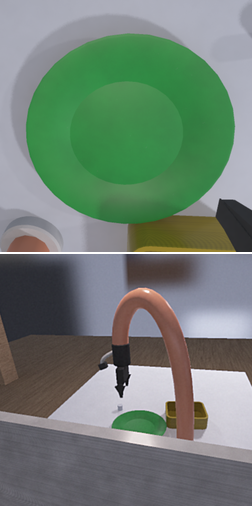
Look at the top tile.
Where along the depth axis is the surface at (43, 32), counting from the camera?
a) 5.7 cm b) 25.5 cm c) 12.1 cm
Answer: b)
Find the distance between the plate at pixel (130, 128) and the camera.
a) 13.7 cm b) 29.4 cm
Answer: b)
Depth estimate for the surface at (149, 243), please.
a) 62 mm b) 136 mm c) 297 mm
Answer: c)
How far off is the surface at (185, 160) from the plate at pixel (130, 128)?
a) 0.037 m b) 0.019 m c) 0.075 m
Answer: c)
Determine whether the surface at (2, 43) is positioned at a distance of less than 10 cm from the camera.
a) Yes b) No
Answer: b)
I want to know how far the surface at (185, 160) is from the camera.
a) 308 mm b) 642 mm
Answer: a)
